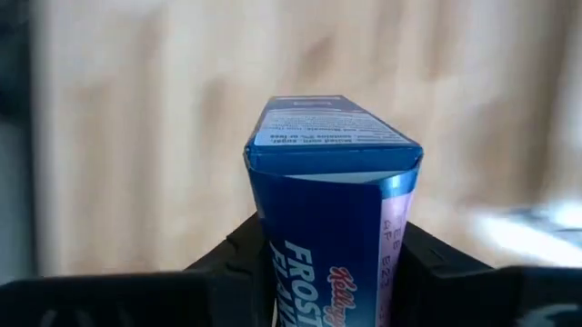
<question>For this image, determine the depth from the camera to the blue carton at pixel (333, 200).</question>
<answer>58 mm.</answer>
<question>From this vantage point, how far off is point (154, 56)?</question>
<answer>271 mm.</answer>
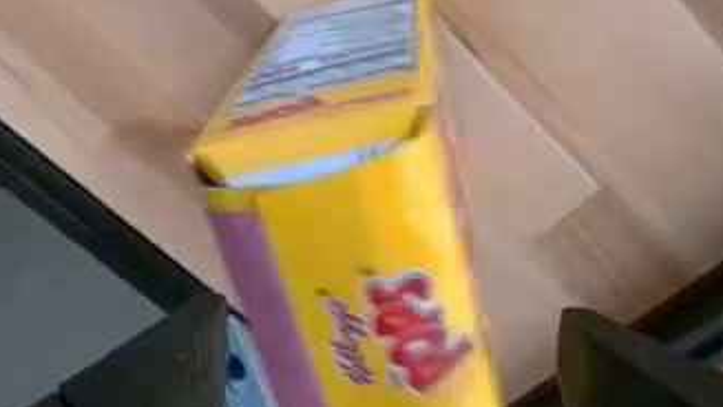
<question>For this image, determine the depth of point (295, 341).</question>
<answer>123 mm.</answer>
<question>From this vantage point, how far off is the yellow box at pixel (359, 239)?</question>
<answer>112 mm.</answer>
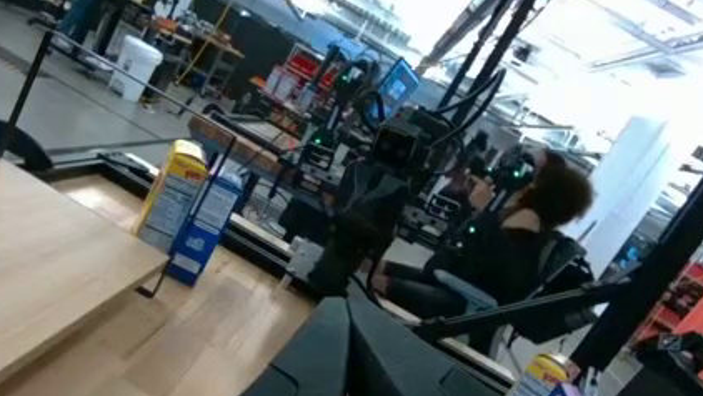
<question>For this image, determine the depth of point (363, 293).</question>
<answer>764 mm.</answer>
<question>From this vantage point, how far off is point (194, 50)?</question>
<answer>5169 mm.</answer>
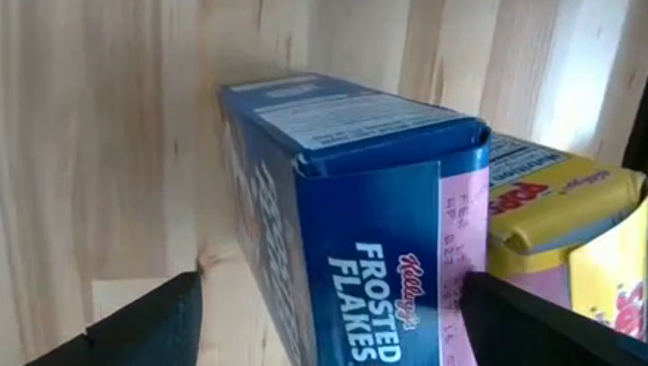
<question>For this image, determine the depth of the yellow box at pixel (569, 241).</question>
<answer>107 mm.</answer>
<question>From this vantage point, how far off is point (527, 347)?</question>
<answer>83 mm.</answer>
